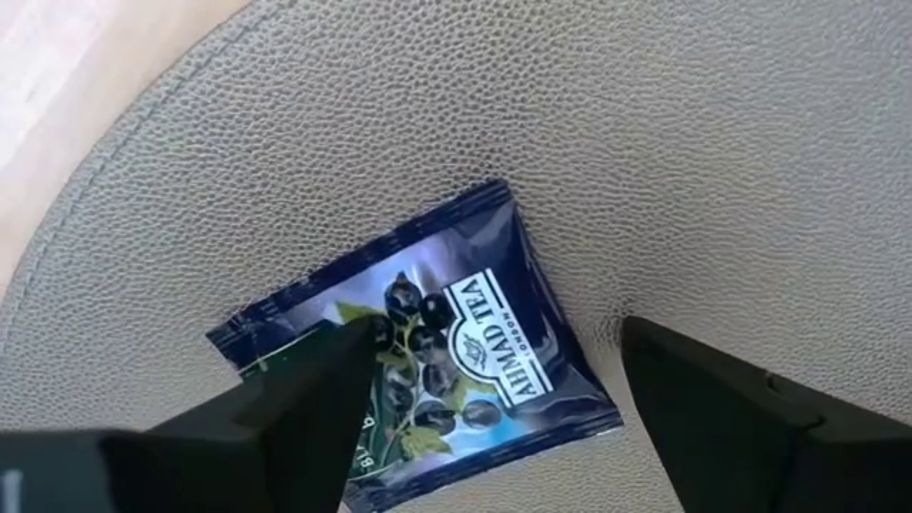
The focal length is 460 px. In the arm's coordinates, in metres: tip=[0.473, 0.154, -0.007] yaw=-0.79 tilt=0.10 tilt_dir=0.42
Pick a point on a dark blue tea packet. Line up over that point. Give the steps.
Dark blue tea packet: pixel (429, 358)
Spot straight below the gripper: (502, 341)
Error right in the picture ≈ -0.017 m
Error up in the picture ≈ -0.001 m
Picture right, in the arm's axes = (cos(yaw), sin(yaw)) = (cos(-0.79), sin(-0.79)) = (0.704, -0.710)
Picture up, in the arm's axes = (-sin(yaw), cos(yaw)) = (0.710, 0.704)
Move = error right × picture right + error up × picture up = -0.017 × (0.704, -0.710) + (-0.001) × (0.710, 0.704) = (-0.013, 0.011) m
Goal = tip + move = (0.473, 0.154) + (-0.013, 0.011) = (0.460, 0.165) m
Length of the move = √((-0.013)² + 0.011²) = 0.017 m
Already lined up (within 0.02 m)? 0.017 < 0.02, so yes
